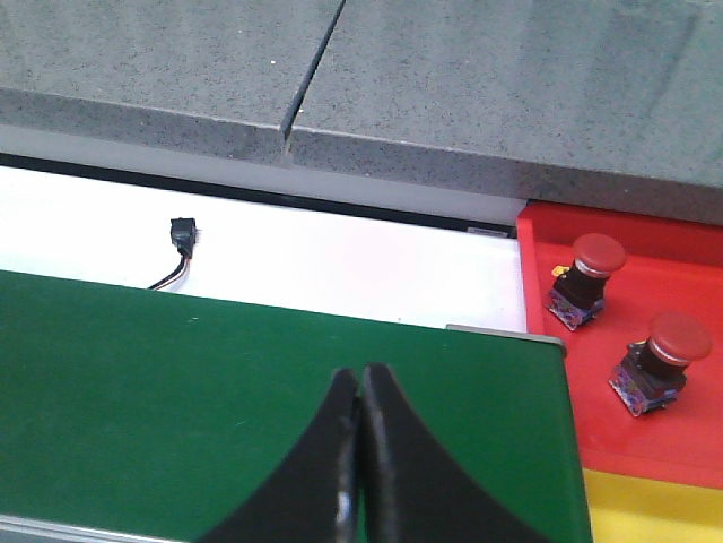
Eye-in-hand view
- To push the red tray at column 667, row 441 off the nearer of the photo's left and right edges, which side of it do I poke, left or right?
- Left.
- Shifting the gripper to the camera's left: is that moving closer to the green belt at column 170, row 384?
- Yes.
